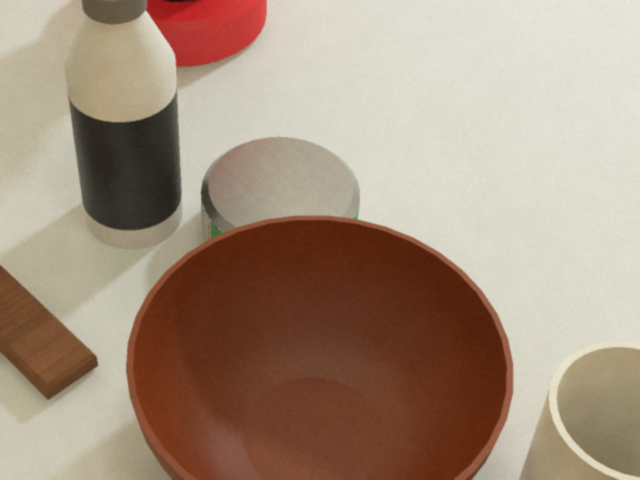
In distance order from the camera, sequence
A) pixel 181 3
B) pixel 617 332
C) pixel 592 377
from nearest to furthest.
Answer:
pixel 592 377, pixel 617 332, pixel 181 3

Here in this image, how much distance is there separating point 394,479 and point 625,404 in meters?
0.109

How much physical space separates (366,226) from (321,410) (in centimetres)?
9.1

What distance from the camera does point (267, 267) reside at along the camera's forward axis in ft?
1.878

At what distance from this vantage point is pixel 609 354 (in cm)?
49.0

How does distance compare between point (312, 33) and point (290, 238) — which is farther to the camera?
point (312, 33)

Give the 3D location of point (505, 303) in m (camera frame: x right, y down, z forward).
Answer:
(0.098, 0.034, 0.620)

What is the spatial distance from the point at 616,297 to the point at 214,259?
0.222 m

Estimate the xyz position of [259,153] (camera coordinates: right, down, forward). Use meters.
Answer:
(-0.033, -0.047, 0.638)

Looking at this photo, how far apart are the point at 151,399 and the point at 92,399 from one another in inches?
2.28

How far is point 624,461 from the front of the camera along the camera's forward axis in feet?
1.769

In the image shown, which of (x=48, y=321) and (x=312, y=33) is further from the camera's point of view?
(x=312, y=33)

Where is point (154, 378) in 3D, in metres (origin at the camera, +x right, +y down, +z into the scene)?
(-0.075, 0.062, 0.528)

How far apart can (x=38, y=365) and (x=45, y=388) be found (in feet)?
0.043

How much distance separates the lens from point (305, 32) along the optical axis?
2.526ft

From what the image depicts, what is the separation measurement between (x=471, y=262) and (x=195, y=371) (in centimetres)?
17.2

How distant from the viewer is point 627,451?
53.4 cm

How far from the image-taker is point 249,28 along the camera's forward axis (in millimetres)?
742

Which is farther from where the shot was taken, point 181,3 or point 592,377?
point 181,3

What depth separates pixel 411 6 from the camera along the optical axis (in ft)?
2.611

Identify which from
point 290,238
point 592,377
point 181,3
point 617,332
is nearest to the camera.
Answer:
point 592,377

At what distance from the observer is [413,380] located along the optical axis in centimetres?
56.6

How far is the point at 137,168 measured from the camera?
58.9 cm
